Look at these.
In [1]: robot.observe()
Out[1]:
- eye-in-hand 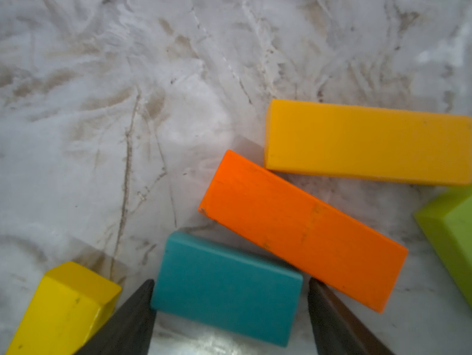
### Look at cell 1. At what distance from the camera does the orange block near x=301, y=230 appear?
8.7 centimetres

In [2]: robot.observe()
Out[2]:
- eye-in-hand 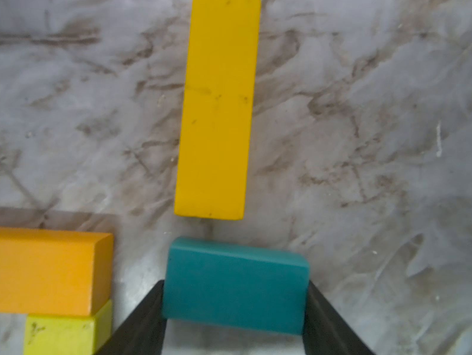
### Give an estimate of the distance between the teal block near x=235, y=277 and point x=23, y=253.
8.7 centimetres

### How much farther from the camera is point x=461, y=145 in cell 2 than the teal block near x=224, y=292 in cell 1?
2.2 centimetres

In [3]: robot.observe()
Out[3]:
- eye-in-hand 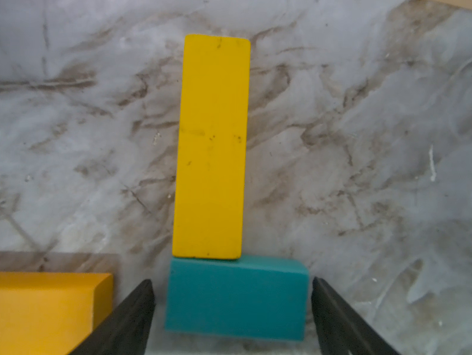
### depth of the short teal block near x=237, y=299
8.6 centimetres

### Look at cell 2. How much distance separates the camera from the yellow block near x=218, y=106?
8.6 centimetres

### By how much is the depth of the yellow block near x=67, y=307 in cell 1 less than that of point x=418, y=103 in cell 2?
2.1 centimetres

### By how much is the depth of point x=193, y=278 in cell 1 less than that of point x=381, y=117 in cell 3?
2.3 centimetres

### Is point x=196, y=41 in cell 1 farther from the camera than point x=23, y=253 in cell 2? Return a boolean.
True

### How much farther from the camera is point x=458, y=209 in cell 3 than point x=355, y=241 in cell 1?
2.0 centimetres

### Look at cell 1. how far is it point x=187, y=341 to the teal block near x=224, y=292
3.8 centimetres

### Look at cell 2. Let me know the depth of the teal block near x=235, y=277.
8.2 centimetres

